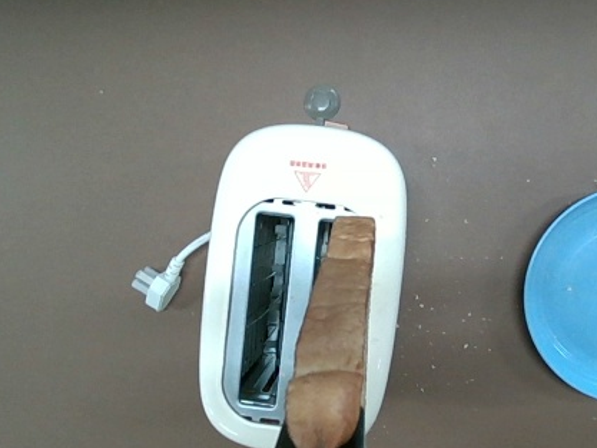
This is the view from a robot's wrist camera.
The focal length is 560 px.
Q1. what is distance of the white two-slot toaster near [382, 186] to the camera
Report lengths in millimeters. No need to be exact.
A1. about 354 mm

Q2. Is the camera closer to the spot at pixel [541, 239] than to the spot at pixel [153, 149]? Answer yes or no.
A2. yes

Q3. How far is the spot at pixel [289, 375] from the spot at pixel [153, 149]? Report lengths in millimeters. No need to be exact.
A3. about 276 mm

Q4. I want to know how far the white two-slot toaster near [382, 186] is from the spot at pixel [517, 206]. Report lengths in millimeters. No need to be exact.
A4. about 205 mm

Q5. Which of the two, the spot at pixel [289, 375] or the spot at pixel [517, 206], is further from the camera?
A5. the spot at pixel [517, 206]

